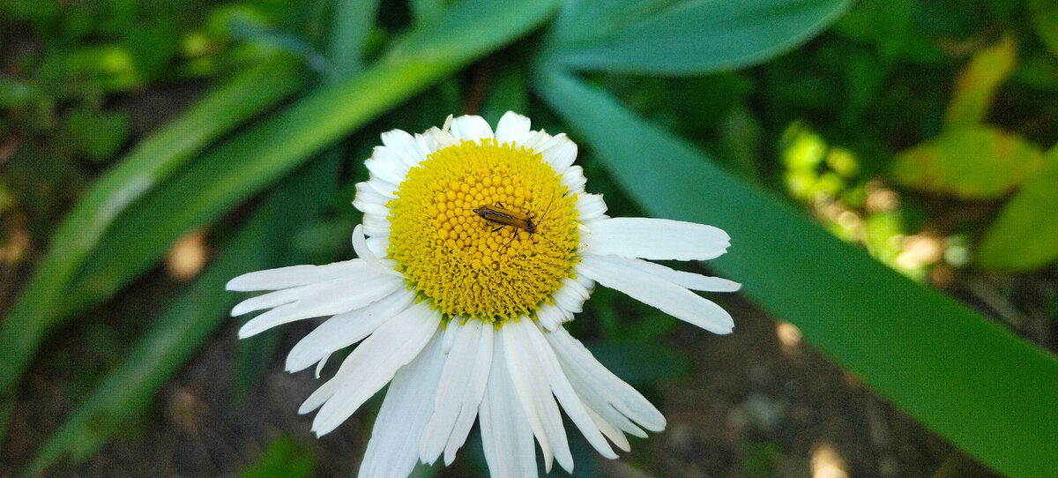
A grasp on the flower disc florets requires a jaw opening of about 0.9 inches.
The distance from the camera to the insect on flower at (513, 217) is 3.1 inches.
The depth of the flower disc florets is 3.1 inches.
